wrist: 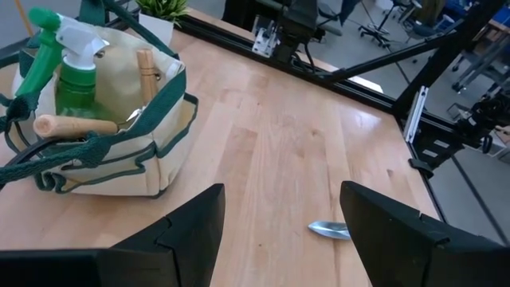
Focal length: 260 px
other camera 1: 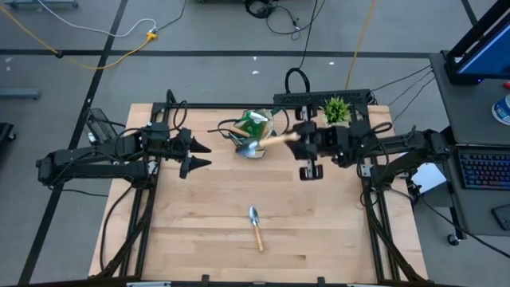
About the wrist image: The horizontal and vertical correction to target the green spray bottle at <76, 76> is 7.4 inches to the left and 1.4 inches up.
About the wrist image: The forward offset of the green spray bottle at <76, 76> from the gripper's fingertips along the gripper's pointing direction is 6.4 inches.
